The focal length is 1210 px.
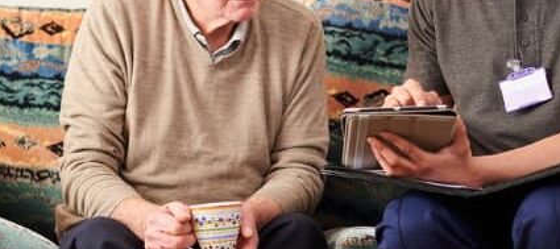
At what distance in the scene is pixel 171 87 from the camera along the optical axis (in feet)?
6.96

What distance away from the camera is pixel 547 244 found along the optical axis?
1.84 meters

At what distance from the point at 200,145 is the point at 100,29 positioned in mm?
274

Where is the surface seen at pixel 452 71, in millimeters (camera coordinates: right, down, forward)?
(308, -94, 2205)

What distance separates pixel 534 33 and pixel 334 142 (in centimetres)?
60

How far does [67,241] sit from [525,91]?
0.82 metres

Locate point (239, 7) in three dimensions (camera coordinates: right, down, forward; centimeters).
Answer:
(-7, -20, 207)

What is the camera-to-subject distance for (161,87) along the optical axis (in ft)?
7.00

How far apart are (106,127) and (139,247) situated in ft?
0.94

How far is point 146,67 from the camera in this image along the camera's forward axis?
2131 millimetres

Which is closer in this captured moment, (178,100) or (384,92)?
(178,100)

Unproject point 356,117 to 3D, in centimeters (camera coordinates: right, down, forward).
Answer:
(12, -1, 187)

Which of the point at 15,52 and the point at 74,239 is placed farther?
the point at 15,52

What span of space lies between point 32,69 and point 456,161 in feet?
3.41

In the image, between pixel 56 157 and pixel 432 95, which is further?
pixel 56 157

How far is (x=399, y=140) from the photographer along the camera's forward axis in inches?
74.4

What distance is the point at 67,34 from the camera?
2.61 meters

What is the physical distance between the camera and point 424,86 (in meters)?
2.23

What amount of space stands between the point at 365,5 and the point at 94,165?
87 cm

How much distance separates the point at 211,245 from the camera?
176 cm

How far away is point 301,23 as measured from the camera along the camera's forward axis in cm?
224
